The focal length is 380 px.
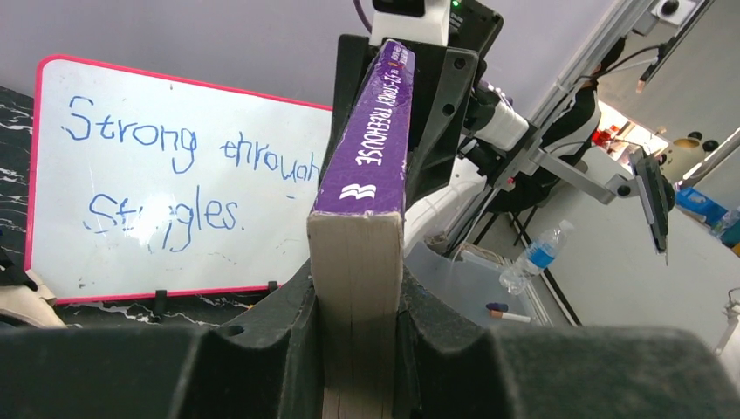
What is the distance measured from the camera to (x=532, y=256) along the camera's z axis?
896 mm

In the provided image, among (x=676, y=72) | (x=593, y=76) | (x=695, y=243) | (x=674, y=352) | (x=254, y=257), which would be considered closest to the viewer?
(x=674, y=352)

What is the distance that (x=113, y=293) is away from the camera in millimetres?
464

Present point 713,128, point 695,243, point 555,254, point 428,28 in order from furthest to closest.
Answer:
point 713,128 → point 695,243 → point 555,254 → point 428,28

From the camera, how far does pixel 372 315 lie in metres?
0.094

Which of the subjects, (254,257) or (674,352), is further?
(254,257)

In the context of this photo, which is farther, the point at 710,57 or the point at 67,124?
the point at 710,57

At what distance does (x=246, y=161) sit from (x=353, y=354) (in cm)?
50.9

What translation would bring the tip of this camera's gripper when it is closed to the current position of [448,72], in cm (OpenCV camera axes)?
(6.2, -11.6, 11.3)

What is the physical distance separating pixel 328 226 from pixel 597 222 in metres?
3.097

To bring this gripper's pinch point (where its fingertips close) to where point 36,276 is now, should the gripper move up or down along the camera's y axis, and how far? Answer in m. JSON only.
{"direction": "down", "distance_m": 0.053}

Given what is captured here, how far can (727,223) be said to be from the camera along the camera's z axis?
2068 mm

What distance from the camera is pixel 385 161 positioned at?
0.326 ft

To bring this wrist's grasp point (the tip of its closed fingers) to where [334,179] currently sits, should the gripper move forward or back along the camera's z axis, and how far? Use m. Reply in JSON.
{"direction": "back", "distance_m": 0.058}

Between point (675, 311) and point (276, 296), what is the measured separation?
263.4 centimetres

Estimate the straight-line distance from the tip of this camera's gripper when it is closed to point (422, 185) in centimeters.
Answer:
14.2

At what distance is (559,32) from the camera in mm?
716

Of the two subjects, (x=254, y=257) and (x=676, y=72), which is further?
(x=676, y=72)

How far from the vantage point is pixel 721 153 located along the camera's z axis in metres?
2.325

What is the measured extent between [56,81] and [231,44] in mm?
331

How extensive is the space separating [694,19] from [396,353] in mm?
831

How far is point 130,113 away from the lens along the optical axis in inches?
19.18

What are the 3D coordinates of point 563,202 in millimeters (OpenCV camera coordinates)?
(1608, -82, 3015)

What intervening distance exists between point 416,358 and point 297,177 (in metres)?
0.558

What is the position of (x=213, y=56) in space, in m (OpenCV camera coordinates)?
(-0.289, -0.302, 0.721)

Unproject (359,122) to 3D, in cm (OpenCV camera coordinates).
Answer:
(-0.1, -3.0, 12.4)

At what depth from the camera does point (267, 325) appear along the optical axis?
7.7 cm
